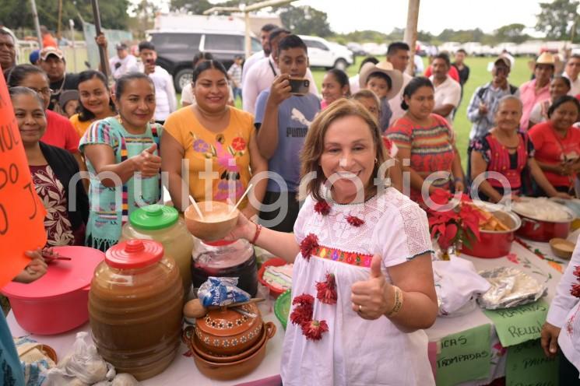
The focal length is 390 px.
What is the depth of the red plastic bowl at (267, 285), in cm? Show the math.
Endpoints: (275, 257), (275, 298)
Physical span ~ 21.4 cm
Span in pixels = 298 - 257 = 41 px
Depth = focal length * physical span / span in pixels = 390 * 21.4 / 41 = 203.6 cm
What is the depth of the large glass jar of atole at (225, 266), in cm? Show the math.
Endpoints: (191, 267), (257, 267)
Physical span ~ 28.4 cm
Span in pixels = 257 - 191 = 66 px
Depth = focal length * physical span / span in pixels = 390 * 28.4 / 66 = 167.8 cm
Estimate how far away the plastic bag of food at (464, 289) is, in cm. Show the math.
Endpoints: (453, 255), (453, 314)
Physical span ~ 28.4 cm
Span in pixels = 314 - 255 = 59 px
Depth = focal length * physical span / span in pixels = 390 * 28.4 / 59 = 187.7 cm
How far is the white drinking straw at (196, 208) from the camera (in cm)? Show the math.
Endpoints: (189, 194), (202, 219)
Physical span ~ 11.4 cm
Span in pixels = sqrt((202 - 189)**2 + (219 - 194)**2) = 28 px
Depth = focal length * physical span / span in pixels = 390 * 11.4 / 28 = 158.8 cm
